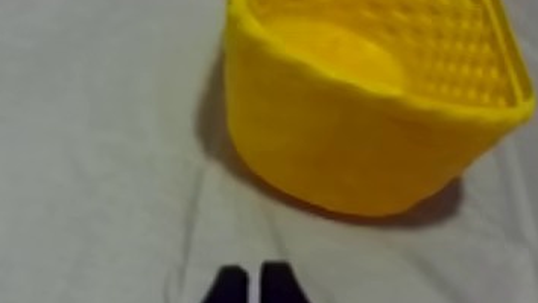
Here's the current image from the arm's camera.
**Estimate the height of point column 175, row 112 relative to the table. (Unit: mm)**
Around 0 mm

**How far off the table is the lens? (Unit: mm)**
Around 266 mm

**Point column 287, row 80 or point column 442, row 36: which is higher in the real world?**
Point column 287, row 80

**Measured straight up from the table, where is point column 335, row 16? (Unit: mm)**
Around 17 mm

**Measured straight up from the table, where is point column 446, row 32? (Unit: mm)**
Around 55 mm

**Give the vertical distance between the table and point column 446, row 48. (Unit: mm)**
Around 49 mm

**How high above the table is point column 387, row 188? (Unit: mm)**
Around 37 mm

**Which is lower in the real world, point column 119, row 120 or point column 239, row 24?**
Point column 119, row 120

